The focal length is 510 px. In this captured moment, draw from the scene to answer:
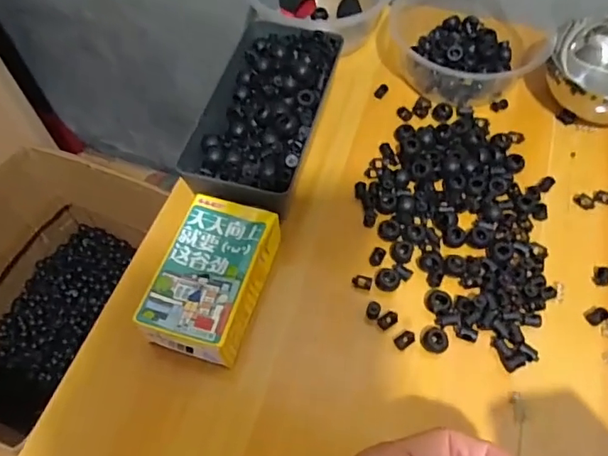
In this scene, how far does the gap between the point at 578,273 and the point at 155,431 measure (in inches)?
12.74

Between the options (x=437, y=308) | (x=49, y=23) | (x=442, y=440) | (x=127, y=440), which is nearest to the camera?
(x=442, y=440)

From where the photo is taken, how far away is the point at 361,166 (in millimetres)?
437

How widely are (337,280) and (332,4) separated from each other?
31.2 cm

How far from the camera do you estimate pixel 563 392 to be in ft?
1.107

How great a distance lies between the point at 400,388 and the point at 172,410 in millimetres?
153

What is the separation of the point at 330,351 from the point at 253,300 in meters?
0.066

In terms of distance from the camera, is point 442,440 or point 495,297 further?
point 495,297

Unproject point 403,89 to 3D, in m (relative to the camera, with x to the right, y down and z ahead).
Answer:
(0.095, -0.132, 0.483)

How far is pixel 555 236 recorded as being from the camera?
1.308ft

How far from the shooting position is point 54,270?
2.937 feet

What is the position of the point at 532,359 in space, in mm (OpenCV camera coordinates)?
(155, 90, 345)

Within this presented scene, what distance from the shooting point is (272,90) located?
0.433m

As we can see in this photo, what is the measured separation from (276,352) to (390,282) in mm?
98

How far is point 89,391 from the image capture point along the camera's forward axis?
13.20 inches

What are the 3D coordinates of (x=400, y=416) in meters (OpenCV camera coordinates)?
(0.062, 0.122, 0.328)

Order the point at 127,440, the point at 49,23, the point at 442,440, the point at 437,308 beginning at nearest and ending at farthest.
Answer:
the point at 442,440
the point at 127,440
the point at 437,308
the point at 49,23

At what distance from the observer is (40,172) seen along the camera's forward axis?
2.709 feet

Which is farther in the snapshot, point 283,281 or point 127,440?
point 283,281

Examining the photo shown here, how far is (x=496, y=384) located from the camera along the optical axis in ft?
1.123

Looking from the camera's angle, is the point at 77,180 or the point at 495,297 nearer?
the point at 495,297

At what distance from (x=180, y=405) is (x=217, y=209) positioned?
137 millimetres

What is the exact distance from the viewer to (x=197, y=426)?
0.329 meters
